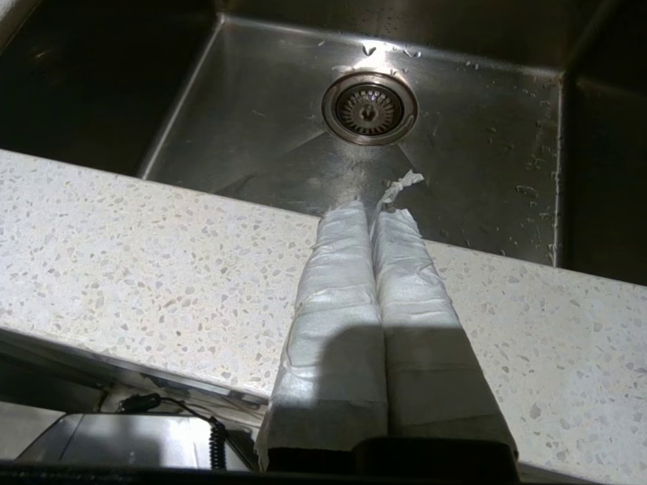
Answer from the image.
How much is the distance from the point at [454, 48] to the sink seen at [292, 130]? Reply in plain English.

Looks like 24.8 centimeters.

How much is the distance from the point at [27, 95] to the point at [248, 271]? Reply in plain English.

Looks like 25.9 centimeters.

How much is the distance from the point at [3, 185] to the point at [84, 79]? Reply in plain English.

Looks like 19.2 centimeters.

How much is the distance from the point at [603, 261] to the point at [135, 29]? Reply in plain English.

Looks like 50.9 centimeters.

The point at [3, 185] vs the point at [135, 29]: is the first one farther from the camera? (yes/no)

No.

How far is the sink seen at [292, 130] from where the picture was taken? Reply in plain English.

56.1 centimeters, roughly.

The point at [84, 79] or the point at [454, 48], farther from camera? Reply in plain English.

The point at [454, 48] is deeper.

For this image, is the camera closer to the point at [248, 271] or not, when compared with the point at [603, 261]? (yes/no)

Yes.

